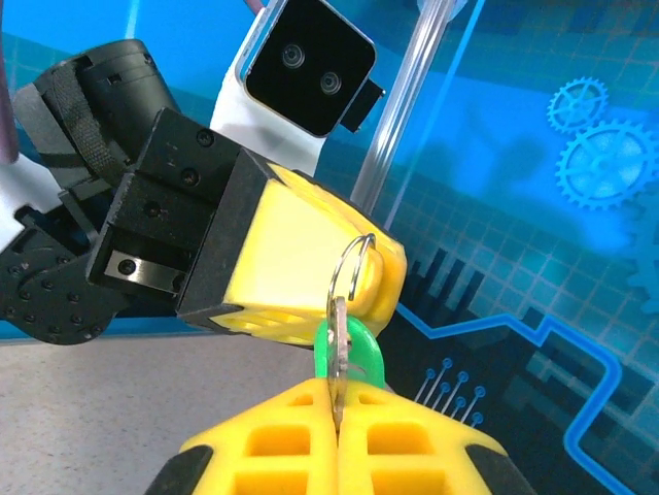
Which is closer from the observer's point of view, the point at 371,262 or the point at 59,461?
the point at 371,262

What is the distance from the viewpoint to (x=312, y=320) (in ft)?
0.329

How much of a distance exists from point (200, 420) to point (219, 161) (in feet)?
1.712

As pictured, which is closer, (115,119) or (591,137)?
(115,119)

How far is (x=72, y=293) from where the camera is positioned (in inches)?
8.27

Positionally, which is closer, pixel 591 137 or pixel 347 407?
pixel 347 407

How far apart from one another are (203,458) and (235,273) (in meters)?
0.049

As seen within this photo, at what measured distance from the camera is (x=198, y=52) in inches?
23.61

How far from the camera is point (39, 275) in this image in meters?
0.204

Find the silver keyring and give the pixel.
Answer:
(354, 266)

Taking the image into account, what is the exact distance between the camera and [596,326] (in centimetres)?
54.7

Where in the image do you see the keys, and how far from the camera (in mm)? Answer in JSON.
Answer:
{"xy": [337, 345], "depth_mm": 78}

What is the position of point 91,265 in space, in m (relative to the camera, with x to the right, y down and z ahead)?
(-0.084, 0.005, 0.140)

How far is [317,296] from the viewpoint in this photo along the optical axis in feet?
0.318

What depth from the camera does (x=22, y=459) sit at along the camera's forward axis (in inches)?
17.10

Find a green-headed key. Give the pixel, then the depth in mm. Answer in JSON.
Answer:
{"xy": [356, 349], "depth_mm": 95}

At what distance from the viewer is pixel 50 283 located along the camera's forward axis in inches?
8.15

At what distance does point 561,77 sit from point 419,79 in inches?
10.87

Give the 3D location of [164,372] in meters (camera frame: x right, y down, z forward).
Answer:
(-0.261, 0.190, 0.628)

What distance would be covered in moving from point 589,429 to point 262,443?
2.056ft
